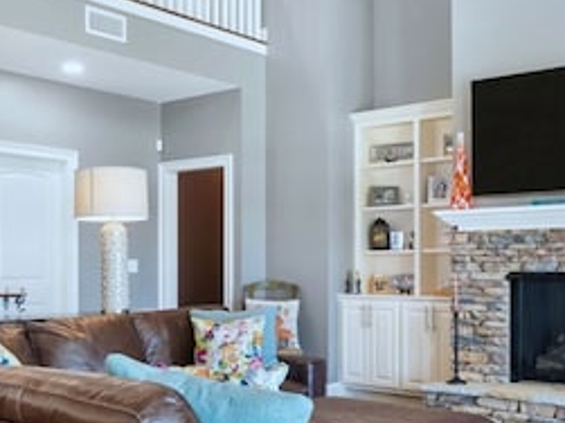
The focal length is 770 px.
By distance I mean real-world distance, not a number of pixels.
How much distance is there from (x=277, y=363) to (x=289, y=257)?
2.16 m

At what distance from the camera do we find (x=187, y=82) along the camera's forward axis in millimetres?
6885

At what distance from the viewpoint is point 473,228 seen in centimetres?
572

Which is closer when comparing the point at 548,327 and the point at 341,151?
the point at 548,327

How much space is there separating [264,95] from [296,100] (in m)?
0.37

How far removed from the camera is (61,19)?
570 centimetres

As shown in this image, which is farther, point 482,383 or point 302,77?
point 302,77

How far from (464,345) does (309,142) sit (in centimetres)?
232

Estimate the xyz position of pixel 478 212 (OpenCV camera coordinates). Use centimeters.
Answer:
(145, 1, 558)

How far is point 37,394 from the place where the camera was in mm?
2073

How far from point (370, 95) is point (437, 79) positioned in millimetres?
692

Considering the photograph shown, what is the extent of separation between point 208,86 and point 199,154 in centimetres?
72

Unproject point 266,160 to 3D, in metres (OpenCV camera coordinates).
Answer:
(-0.13, -0.46, 7.25)

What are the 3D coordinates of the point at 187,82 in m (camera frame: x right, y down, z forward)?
(-0.80, -1.12, 6.88)

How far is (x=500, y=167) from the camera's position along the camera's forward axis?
5.58 m

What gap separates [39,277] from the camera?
7001mm

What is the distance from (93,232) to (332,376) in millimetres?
2560

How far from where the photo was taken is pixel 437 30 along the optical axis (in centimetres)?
687

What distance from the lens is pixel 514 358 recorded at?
5557mm

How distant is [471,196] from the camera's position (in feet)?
19.0
